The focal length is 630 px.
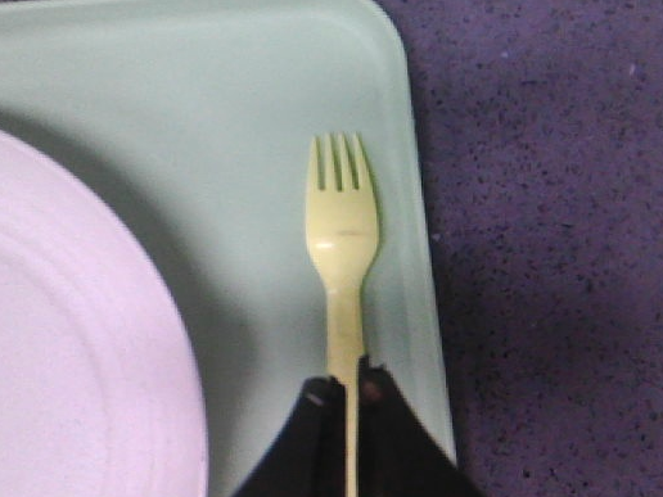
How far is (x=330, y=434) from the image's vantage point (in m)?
0.091

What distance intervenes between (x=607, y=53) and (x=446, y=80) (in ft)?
0.203

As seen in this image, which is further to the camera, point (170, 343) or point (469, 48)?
point (469, 48)

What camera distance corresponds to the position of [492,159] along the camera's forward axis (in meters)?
0.235

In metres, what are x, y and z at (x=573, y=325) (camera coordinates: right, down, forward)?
(0.087, 0.028, 0.227)

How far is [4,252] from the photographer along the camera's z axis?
0.737ft

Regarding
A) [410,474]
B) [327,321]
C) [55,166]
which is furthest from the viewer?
[327,321]

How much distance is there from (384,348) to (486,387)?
0.039 m

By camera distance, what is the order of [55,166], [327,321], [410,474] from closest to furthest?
[410,474] → [55,166] → [327,321]

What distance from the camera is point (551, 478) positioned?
221mm

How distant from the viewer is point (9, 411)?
21.9cm

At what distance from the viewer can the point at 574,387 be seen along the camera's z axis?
8.85 inches

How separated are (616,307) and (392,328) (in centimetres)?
8.1

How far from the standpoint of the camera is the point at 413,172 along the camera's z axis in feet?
0.734

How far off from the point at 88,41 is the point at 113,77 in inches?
0.65

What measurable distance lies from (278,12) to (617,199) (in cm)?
14.3

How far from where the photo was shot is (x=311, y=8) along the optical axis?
0.767 feet

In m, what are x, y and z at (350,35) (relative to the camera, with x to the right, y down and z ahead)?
(0.007, -0.079, 0.236)

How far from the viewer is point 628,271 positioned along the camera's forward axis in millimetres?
230

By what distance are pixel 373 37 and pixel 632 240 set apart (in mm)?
121

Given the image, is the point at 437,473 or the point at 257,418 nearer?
the point at 437,473

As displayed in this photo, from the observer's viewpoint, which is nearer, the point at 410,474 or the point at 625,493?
the point at 410,474

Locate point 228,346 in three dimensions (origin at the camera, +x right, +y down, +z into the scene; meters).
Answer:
(-0.037, 0.034, 0.224)
